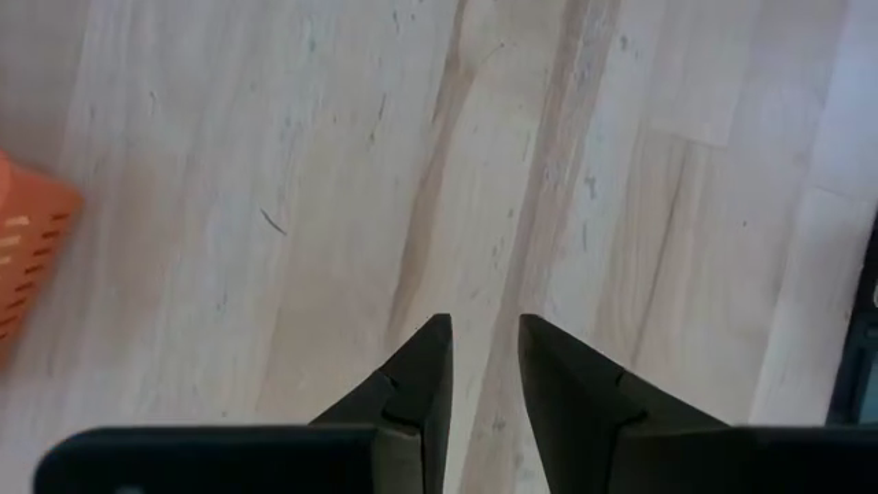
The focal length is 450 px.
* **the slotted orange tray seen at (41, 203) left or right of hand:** left
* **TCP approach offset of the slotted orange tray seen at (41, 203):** 2 inches
